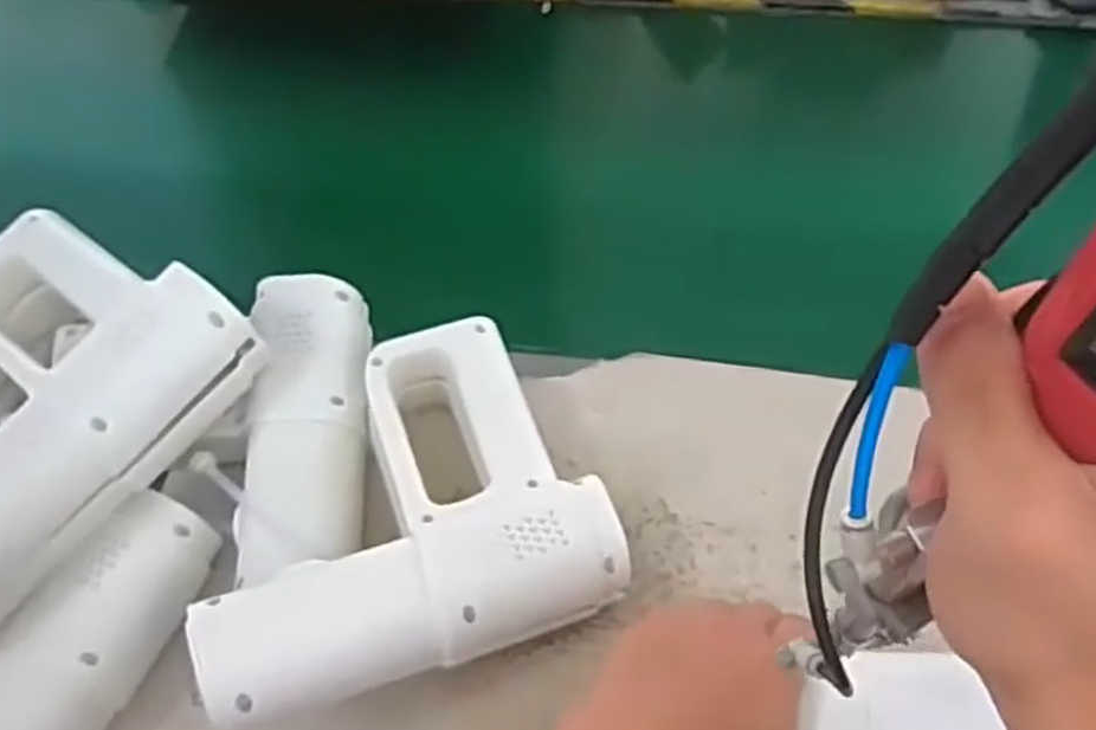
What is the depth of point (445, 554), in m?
0.445
